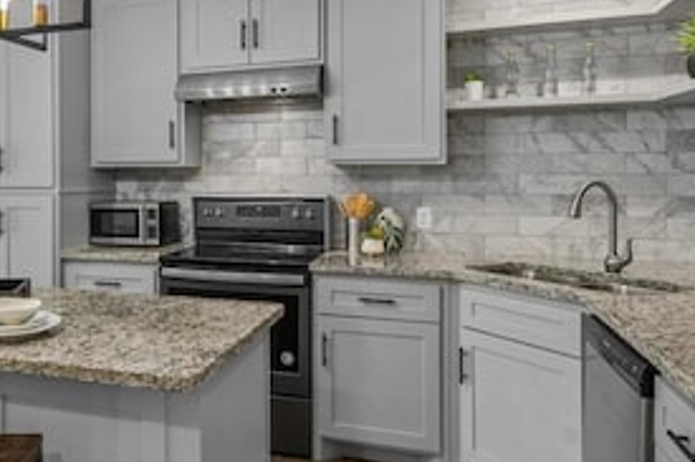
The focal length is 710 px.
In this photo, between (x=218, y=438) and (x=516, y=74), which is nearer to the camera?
(x=218, y=438)

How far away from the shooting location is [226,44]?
367 cm

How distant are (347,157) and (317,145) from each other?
0.35 metres

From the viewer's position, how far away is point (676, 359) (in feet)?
5.75

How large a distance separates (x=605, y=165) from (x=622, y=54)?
1.73 ft

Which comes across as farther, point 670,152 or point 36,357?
point 670,152

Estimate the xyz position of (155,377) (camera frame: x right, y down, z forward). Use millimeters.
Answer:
(-389, 291, 1383)

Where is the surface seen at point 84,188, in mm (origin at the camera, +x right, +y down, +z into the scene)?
(-1519, -244, 3844)

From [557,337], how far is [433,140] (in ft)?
3.74

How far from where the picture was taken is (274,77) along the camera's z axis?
11.8 feet

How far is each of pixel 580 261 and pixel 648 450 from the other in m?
1.79

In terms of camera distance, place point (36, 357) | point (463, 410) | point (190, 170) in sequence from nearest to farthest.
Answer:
point (36, 357) → point (463, 410) → point (190, 170)

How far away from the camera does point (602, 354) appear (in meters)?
2.25

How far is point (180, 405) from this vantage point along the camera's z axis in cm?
154

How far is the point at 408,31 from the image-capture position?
3518 millimetres

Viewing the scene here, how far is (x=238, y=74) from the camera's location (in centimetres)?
365

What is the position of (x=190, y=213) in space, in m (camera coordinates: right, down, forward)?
(-0.94, -0.11, 4.08)

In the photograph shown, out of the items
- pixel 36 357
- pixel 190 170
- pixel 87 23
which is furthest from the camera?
pixel 190 170

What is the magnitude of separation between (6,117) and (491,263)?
2.64m

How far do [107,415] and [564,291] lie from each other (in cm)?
172

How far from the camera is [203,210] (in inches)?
159

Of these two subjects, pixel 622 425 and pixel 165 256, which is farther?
pixel 165 256

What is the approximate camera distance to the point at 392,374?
3356mm
